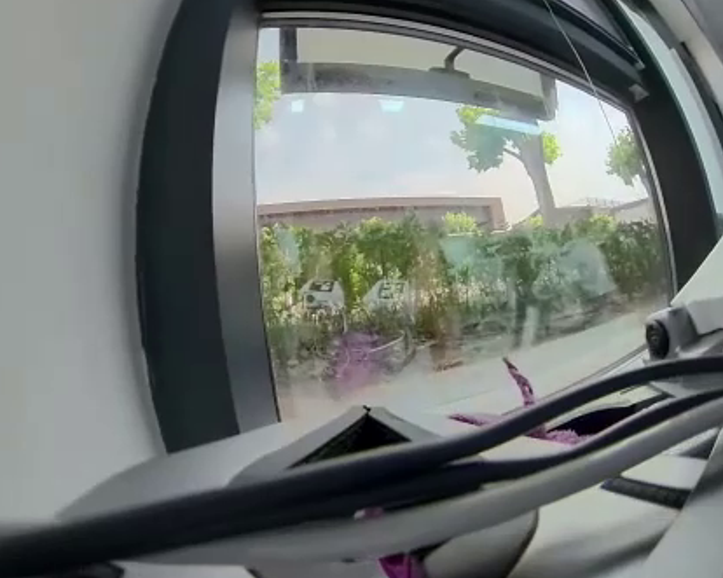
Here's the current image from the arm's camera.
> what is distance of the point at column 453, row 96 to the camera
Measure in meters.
0.412m
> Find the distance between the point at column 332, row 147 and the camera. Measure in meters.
0.347m
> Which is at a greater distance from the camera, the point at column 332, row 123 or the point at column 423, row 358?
the point at column 332, row 123
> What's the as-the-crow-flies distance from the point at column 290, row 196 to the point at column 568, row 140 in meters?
0.635m
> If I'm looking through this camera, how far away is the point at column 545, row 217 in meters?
0.403m
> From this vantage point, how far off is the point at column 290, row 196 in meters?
0.314m
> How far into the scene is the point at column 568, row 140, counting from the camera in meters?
0.468m
